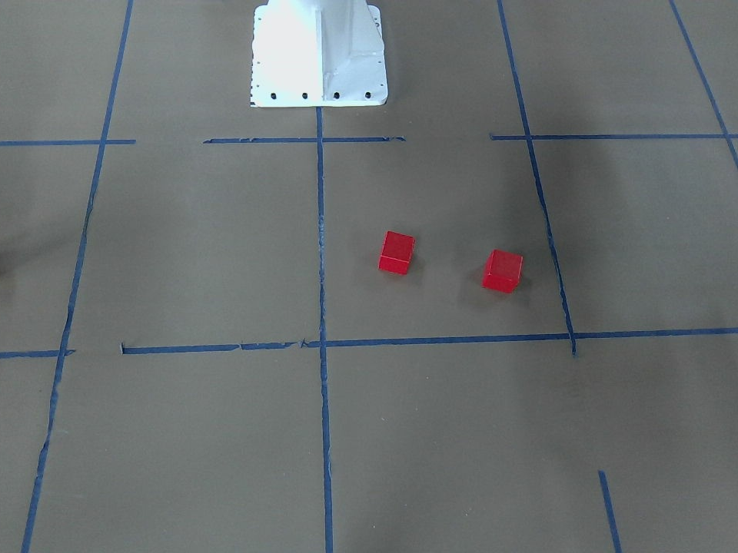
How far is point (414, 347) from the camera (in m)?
0.840
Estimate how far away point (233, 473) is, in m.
0.751
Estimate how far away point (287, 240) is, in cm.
90.9
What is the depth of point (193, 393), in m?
0.795
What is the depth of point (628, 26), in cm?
115.7
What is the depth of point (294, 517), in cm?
73.1
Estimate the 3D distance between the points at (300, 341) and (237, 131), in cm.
43.4
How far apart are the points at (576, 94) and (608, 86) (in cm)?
7.3
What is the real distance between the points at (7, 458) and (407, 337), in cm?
60.4
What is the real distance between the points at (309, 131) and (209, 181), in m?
0.210
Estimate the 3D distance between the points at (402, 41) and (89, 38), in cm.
63.8
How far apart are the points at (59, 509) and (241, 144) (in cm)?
65.1
